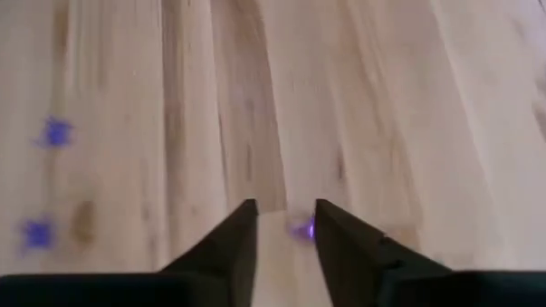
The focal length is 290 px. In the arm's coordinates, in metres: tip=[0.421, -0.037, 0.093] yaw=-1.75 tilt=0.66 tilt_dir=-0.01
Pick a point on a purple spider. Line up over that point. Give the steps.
Purple spider: at (303, 231)
Where the gripper would land: (295, 228)
Offset right in the image: about 0.005 m
Offset up in the image: about -0.002 m
Image right, in the arm's axes = (cos(yaw), sin(yaw)) = (cos(-1.75), sin(-1.75)) = (-0.178, -0.984)
Image up, in the arm's axes = (-sin(yaw), cos(yaw)) = (0.984, -0.178)
Move = offset right * image right + offset up * image up = 0.005 * (-0.178, -0.984) + (-0.002) * (0.984, -0.178) = (-0.003, -0.005) m
Goal = tip + move = (0.421, -0.037) + (-0.003, -0.005) = (0.418, -0.042) m
Length of the move = sqrt((-0.003)^2 + (-0.005)^2) = 0.006 m
Lined up before the move (within 0.02 m)? 0.006 < 0.02, so yes
